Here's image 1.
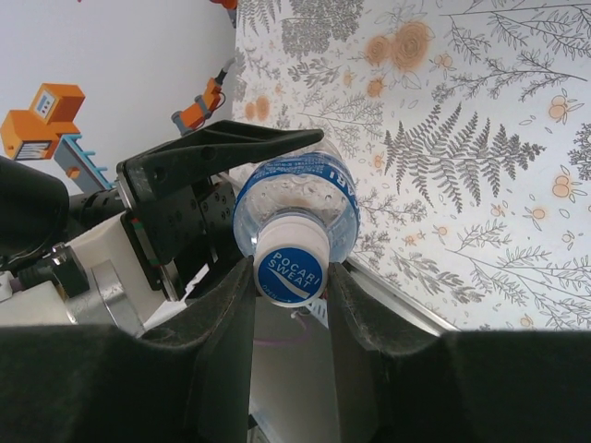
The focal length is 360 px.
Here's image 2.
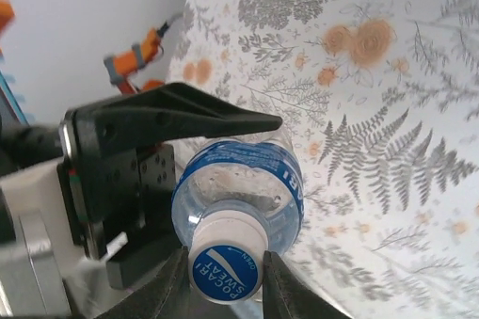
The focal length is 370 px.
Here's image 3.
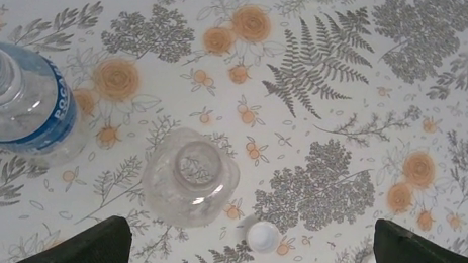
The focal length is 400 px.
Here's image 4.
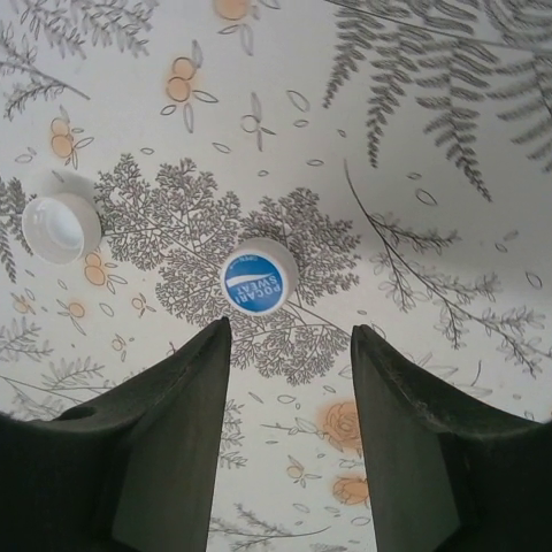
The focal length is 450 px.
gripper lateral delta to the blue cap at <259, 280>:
Left by 0.5 inches.
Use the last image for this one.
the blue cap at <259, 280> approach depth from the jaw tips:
1.3 inches.
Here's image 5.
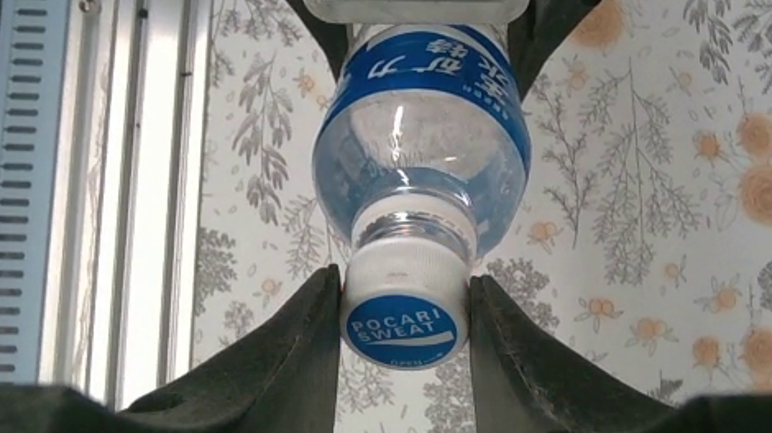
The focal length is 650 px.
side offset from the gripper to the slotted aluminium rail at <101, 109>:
Left by 7.7 inches.
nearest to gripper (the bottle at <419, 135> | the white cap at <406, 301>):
The white cap.
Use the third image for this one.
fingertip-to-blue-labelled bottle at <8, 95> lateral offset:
Left by 5.2 inches.
